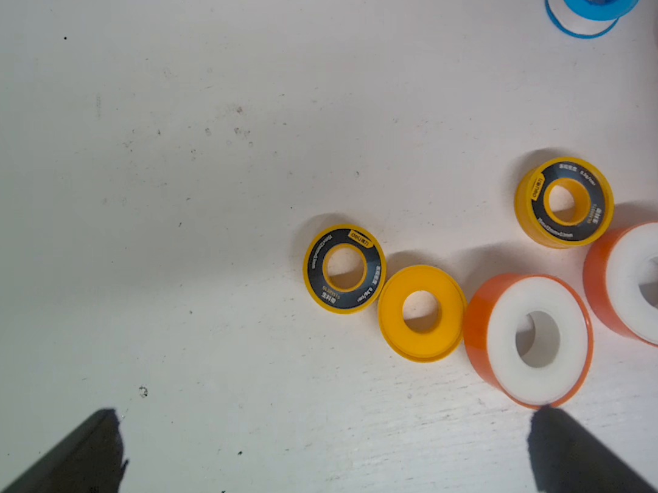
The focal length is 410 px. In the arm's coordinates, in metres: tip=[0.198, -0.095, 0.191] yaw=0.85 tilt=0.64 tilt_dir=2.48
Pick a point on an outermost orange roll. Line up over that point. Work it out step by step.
Outermost orange roll: at (534, 301)
Where the gripper would land: (351, 328)
Gap right in the picture ≈ 0.107 m
Gap up in the picture ≈ 0.019 m
Picture right, in the arm's axes = (cos(yaw), sin(yaw)) = (cos(0.85), sin(0.85)) = (0.660, 0.751)
Picture up, in the arm's axes = (-sin(yaw), cos(yaw)) = (-0.751, 0.660)
Move = gap right * picture right + gap up * picture up = 0.107 * (0.660, 0.751) + 0.019 * (-0.751, 0.660) = (0.056, 0.093) m
Goal = tip + move = (0.198, -0.095) + (0.056, 0.093) = (0.254, -0.002) m
Length of the move = sqrt(0.056^2 + 0.093^2) = 0.109 m
Lined up already (within 0.02 m)? 0.109 >= 0.02, so no
